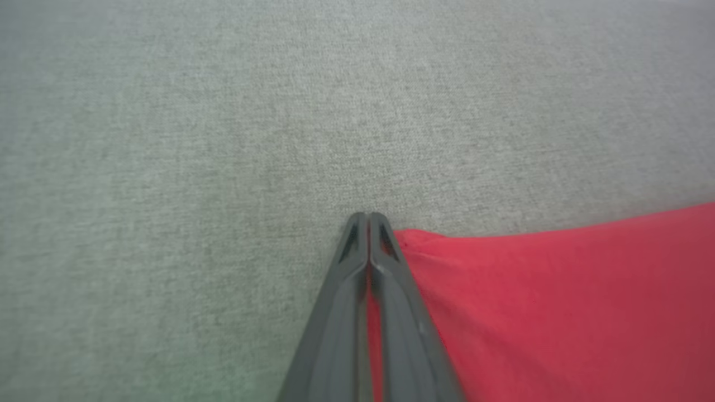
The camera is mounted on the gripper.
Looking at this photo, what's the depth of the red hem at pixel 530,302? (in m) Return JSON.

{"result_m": 0.094}

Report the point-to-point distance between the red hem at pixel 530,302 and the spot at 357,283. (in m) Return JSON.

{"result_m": 0.065}

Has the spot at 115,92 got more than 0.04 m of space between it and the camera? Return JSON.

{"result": true}

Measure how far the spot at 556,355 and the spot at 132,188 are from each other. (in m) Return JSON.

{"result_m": 0.153}

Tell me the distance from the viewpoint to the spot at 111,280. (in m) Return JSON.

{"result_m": 0.077}

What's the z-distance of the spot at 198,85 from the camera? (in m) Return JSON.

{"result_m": 0.104}

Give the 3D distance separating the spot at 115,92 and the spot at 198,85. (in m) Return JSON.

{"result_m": 0.031}

